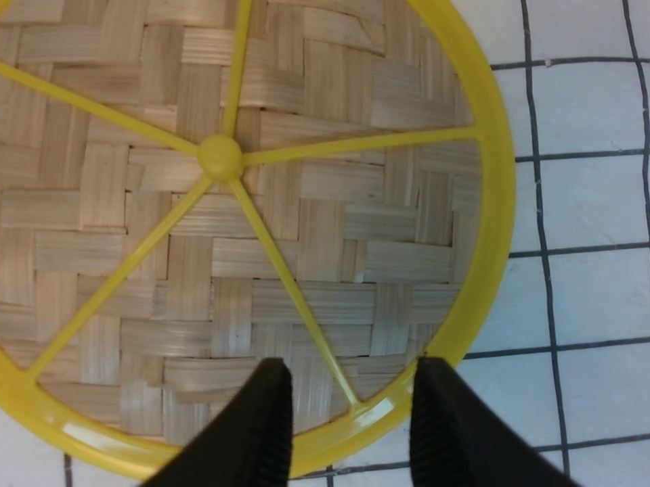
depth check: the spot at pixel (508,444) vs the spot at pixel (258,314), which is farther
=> The spot at pixel (258,314)
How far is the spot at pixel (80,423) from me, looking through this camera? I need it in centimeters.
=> 20.5 cm
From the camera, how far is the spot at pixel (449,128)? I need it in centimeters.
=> 22.2 cm
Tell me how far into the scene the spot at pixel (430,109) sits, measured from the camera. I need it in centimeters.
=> 22.1 cm
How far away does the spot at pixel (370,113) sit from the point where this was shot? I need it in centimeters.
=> 21.3 cm
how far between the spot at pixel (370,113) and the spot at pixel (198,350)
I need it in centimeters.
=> 9.9 cm
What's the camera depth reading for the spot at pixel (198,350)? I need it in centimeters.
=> 20.1 cm
